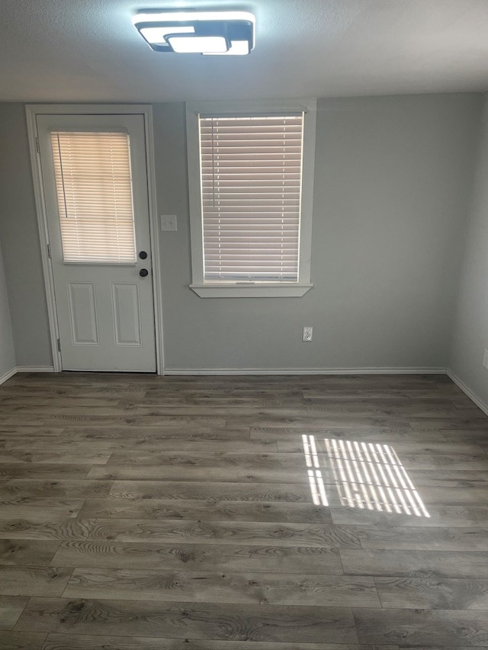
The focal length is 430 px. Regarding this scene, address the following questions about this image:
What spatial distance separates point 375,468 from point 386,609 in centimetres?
94

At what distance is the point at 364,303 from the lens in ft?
12.1

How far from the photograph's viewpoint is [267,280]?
3652 millimetres

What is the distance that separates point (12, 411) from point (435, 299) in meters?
3.53

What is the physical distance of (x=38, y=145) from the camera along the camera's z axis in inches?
135

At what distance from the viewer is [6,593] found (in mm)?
1745

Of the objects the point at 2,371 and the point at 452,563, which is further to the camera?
the point at 2,371

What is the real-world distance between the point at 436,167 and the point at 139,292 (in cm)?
264

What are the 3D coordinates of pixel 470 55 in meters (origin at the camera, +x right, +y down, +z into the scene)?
(1.24, -1.48, 2.34)

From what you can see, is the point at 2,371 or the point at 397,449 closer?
the point at 397,449

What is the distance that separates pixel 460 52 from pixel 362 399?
7.67 feet

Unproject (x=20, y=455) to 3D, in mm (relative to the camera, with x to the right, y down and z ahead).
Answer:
(-1408, 820, 2695)

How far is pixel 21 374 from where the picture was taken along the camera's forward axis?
3.90 m

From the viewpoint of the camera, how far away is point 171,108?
3.33 m

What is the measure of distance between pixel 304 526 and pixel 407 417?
4.63 feet

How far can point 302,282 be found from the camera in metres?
3.64

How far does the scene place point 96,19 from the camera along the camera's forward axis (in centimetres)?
181

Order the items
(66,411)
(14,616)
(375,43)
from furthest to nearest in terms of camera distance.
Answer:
(66,411) > (375,43) > (14,616)

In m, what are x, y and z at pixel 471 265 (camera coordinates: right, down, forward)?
(1.82, -0.47, 3.42)

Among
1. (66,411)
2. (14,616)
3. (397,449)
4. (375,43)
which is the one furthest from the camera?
(66,411)

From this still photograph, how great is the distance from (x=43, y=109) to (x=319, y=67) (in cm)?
219

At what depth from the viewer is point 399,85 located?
2.97 meters

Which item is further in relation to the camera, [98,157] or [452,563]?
[98,157]
